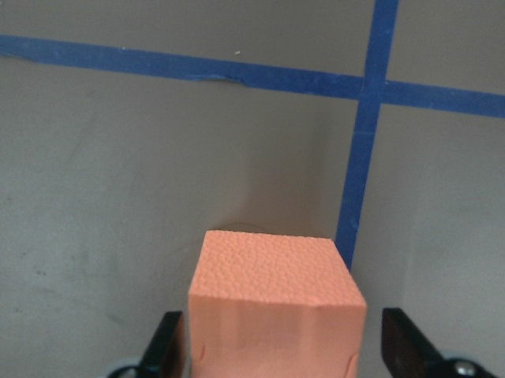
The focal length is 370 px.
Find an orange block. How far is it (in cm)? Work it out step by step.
Position in the image: (278, 306)
Edges: (188, 304), (365, 304)
Apparent span = 365 - 188 = 177 px
Physical span ~ 5.7 cm
Distance from the camera = focal length * physical span / apparent span = 370 * 5.7 / 177 = 11.9 cm
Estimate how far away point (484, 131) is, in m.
0.163
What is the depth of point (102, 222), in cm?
17.1
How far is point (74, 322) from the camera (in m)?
0.183
